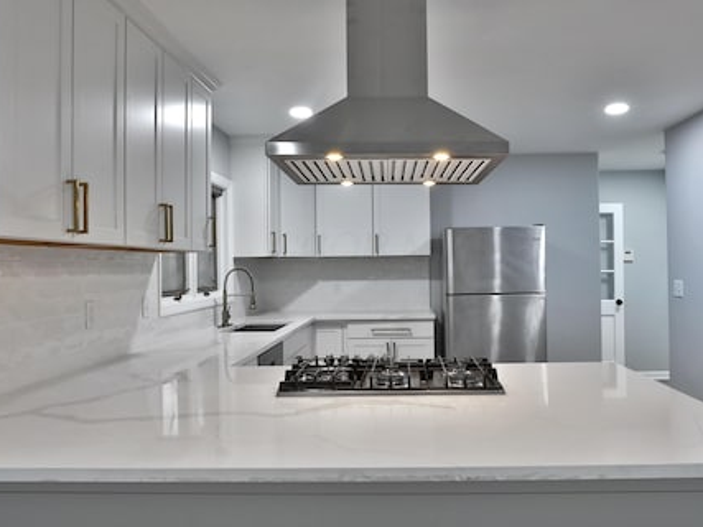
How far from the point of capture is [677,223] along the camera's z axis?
14.3ft

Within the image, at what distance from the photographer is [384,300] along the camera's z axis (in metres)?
5.25

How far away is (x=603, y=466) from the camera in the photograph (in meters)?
1.17

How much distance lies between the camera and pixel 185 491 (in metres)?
1.37

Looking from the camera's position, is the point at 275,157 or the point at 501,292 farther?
the point at 501,292

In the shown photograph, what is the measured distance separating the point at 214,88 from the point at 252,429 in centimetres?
223

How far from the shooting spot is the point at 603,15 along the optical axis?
234 cm

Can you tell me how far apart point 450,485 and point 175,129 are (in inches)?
75.1

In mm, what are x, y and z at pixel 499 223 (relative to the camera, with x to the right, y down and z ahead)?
(1420, -388, 5531)

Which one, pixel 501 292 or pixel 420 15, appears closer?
pixel 420 15

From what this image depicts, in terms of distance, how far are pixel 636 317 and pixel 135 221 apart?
5811mm

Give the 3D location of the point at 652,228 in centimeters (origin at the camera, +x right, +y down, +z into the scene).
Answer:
(334, -39, 634)

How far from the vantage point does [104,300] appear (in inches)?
100

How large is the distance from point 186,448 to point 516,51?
234 cm

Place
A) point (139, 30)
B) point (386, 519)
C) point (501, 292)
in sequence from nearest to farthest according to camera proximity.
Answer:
point (386, 519)
point (139, 30)
point (501, 292)

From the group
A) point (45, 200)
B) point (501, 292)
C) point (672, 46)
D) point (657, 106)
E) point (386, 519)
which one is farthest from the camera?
point (501, 292)

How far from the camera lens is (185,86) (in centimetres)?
269

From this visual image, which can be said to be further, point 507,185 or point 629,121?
point 507,185

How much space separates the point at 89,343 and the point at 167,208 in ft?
2.05

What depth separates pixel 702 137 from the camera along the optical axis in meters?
3.94

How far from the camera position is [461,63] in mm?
2915

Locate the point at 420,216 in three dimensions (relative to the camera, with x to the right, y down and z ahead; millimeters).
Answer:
(584, -396, 4879)

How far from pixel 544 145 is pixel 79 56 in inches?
163
